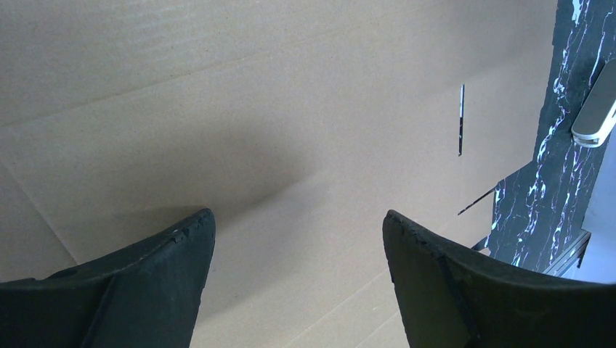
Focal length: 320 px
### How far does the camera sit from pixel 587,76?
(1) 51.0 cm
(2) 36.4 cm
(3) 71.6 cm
2

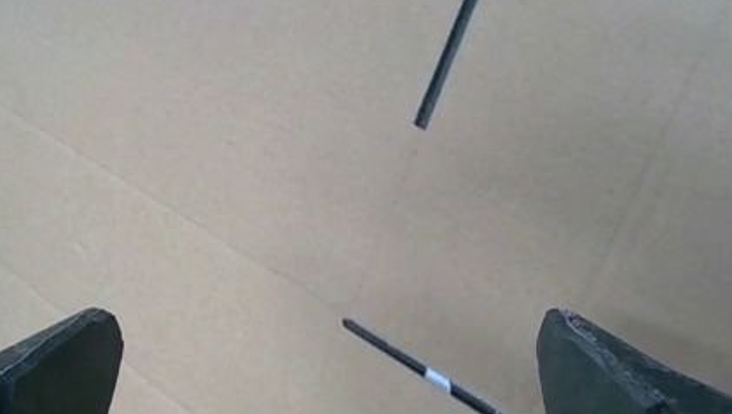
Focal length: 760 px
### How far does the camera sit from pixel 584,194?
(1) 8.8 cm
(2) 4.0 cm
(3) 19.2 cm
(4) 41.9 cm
3

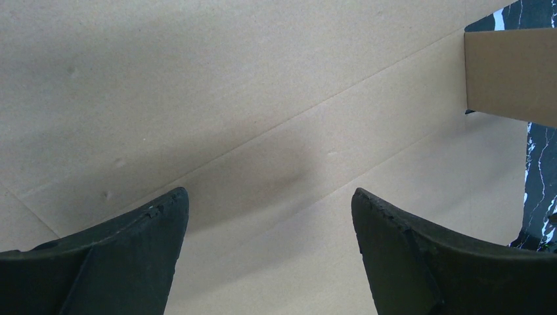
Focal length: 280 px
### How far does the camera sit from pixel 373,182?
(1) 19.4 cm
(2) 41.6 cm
1

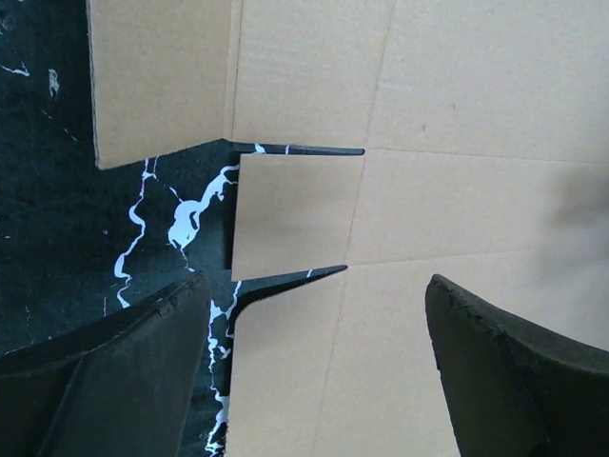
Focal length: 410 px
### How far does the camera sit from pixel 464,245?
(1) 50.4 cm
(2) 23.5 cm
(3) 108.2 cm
2

